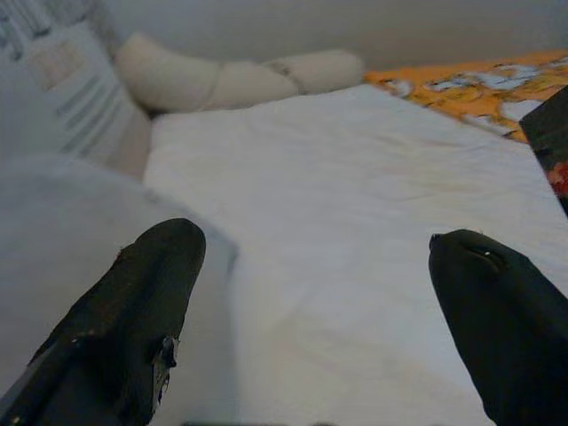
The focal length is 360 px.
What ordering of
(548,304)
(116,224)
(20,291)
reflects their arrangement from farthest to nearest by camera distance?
1. (116,224)
2. (20,291)
3. (548,304)

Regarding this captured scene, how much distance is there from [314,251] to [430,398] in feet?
0.723

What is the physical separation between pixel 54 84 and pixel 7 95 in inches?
4.43

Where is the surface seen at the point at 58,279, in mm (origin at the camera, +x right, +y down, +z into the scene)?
(-116, 33, 180)

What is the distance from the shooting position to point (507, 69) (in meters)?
1.236

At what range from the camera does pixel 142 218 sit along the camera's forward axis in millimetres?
270

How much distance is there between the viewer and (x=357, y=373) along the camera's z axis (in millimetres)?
321

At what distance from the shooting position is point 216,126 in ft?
2.915

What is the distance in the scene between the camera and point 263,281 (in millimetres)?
427

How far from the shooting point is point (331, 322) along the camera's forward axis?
0.371 meters

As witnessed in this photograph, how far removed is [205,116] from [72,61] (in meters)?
0.404

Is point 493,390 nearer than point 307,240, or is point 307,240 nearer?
point 493,390

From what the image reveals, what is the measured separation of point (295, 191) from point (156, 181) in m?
0.263

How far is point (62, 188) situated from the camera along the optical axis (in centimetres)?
24.1

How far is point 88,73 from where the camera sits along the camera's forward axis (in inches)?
23.79

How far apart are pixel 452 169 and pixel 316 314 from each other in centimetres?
42.9

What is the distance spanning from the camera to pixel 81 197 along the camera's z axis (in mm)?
244

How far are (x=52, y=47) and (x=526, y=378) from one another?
25.21 inches

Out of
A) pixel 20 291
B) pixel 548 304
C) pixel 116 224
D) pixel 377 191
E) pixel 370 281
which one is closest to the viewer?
pixel 548 304

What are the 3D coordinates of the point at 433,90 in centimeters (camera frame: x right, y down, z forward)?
(42.3, -35.3, 103.9)

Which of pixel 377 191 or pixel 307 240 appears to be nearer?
pixel 307 240

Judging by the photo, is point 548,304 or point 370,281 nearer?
point 548,304

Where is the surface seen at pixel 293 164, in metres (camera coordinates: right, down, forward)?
(0.011, -0.094, 0.704)
